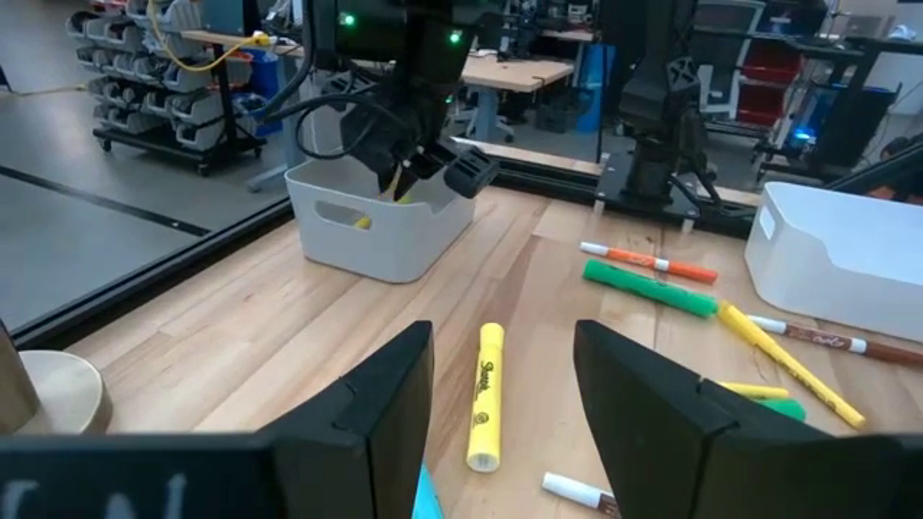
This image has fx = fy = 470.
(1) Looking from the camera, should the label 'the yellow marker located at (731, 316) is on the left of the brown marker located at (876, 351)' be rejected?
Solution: No
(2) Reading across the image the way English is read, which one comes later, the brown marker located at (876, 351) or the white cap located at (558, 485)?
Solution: The brown marker
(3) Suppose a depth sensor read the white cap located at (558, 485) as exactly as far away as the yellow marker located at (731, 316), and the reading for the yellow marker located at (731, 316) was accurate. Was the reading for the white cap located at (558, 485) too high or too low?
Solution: Too high
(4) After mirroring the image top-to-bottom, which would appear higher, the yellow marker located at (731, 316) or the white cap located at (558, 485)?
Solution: The white cap
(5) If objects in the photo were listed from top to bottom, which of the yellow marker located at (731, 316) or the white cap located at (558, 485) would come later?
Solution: The white cap
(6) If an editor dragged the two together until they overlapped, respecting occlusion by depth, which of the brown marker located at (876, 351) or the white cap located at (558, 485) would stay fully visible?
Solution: The white cap
